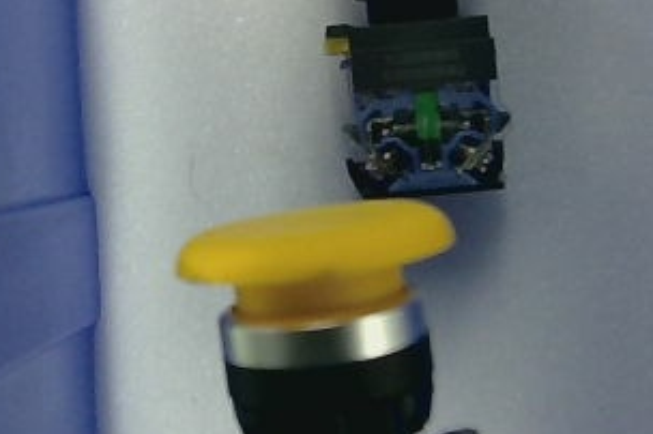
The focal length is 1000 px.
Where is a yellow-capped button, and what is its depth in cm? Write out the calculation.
Pixel: (318, 265)
Opposite edges: (191, 280), (448, 248)
Span in the image = √((448 - 191)² + (280 - 248)²) = 259 px
Physical span ≈ 3.7 cm
Distance = focal length · physical span / span in the image = 1000 · 3.7 / 259 = 14.3 cm
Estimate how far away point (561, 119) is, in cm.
25.2
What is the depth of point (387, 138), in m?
0.23
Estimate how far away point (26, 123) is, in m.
0.22
